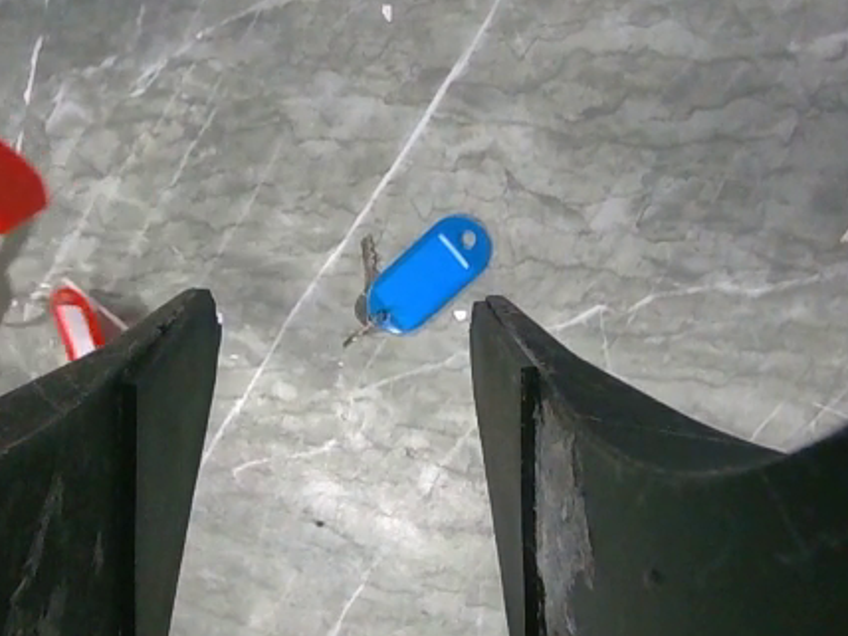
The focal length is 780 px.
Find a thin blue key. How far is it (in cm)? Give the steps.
Location: (448, 258)
Endpoints: (376, 322), (482, 227)
Apparent size = √((482 − 376)² + (322 − 227)²) = 142 px
Actual size ≈ 4.9 cm
Distance = focal length × actual size ÷ apparent size = 780 × 4.9 ÷ 142 = 26.9 cm
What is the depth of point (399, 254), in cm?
27.0
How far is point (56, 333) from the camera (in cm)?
32.9
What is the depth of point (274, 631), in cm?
28.5
